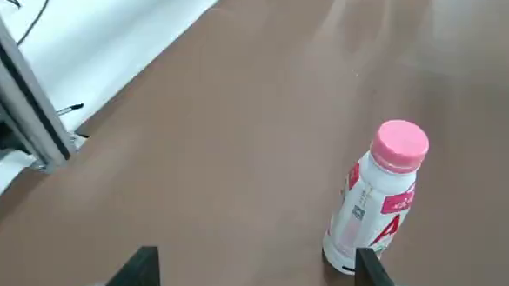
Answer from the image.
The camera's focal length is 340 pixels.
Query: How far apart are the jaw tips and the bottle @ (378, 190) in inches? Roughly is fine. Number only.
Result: 6
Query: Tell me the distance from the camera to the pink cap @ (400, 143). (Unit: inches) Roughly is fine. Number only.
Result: 10
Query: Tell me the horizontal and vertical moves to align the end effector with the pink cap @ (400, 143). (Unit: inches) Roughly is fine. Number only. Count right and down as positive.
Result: [+4, -2]
